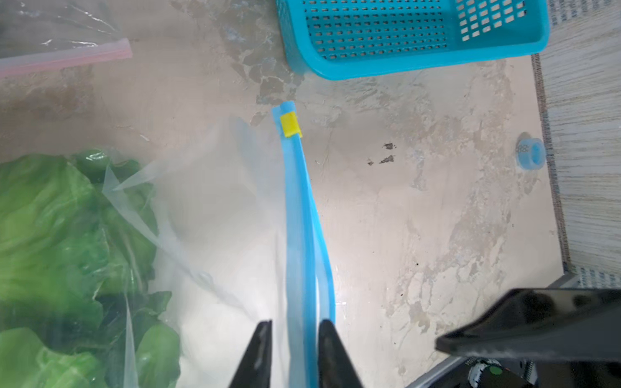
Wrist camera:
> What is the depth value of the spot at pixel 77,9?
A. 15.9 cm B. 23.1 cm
B
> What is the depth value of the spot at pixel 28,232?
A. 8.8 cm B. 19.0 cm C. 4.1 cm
B
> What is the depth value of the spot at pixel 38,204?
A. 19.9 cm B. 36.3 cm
A
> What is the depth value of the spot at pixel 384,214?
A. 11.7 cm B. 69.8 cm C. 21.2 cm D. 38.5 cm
D
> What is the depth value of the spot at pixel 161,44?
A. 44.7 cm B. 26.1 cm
B
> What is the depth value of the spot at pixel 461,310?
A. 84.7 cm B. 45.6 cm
B
